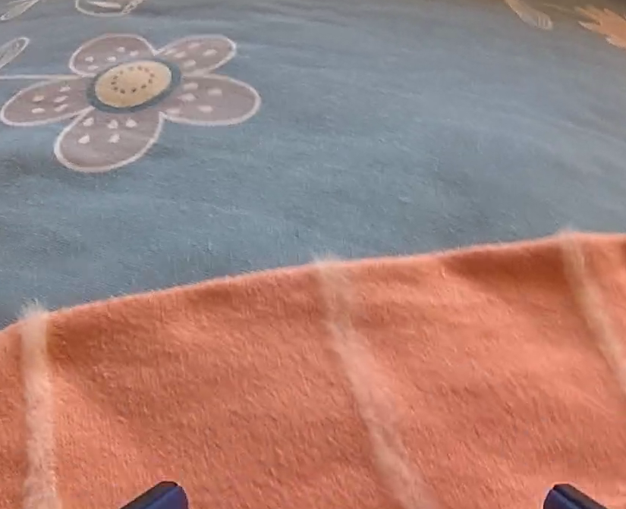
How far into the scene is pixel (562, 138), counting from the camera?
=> About 32.0 centimetres
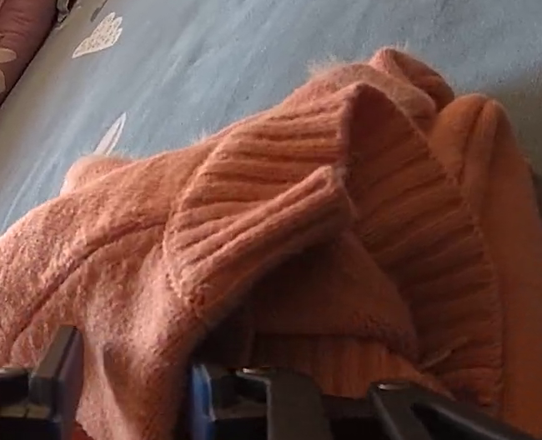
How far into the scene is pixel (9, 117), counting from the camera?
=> About 87.3 centimetres
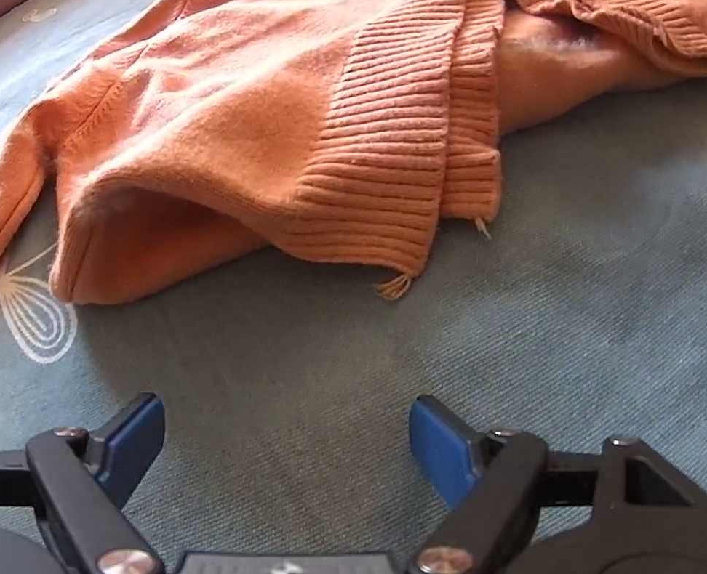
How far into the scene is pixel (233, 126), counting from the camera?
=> About 20.1 centimetres
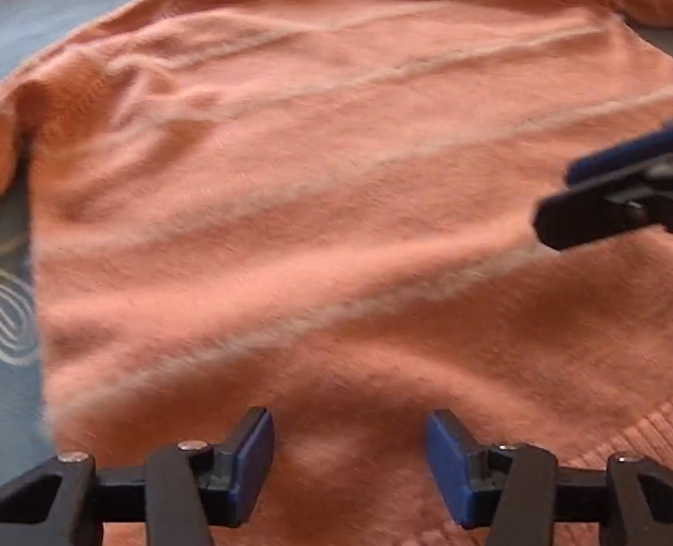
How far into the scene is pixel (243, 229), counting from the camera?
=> About 23.5 centimetres
